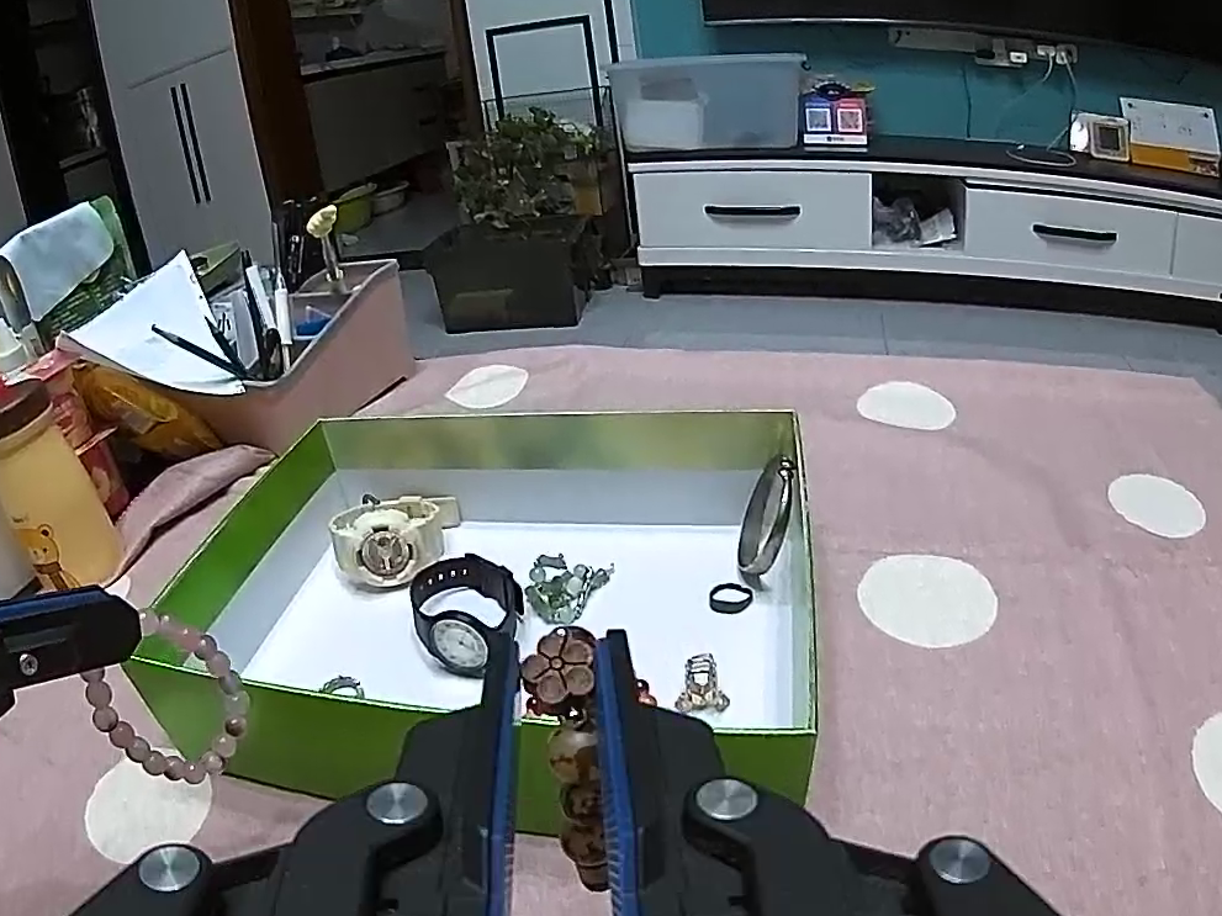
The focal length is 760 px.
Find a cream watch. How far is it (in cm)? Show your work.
Pixel: (385, 543)
Edges: (332, 543), (443, 543)
Span in pixels = 443 − 332 = 111 px
Real span ≈ 6.1 cm
Distance from the camera = focal length × real span ÷ span in pixels = 760 × 6.1 ÷ 111 = 41.8 cm
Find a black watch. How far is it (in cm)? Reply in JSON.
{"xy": [453, 637], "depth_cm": 33.6}
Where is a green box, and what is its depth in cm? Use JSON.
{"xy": [651, 487], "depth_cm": 41.0}
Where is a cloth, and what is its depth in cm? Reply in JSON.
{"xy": [56, 253], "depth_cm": 58.5}
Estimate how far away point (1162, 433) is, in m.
0.42
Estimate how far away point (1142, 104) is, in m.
1.45
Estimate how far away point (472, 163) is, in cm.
196.6
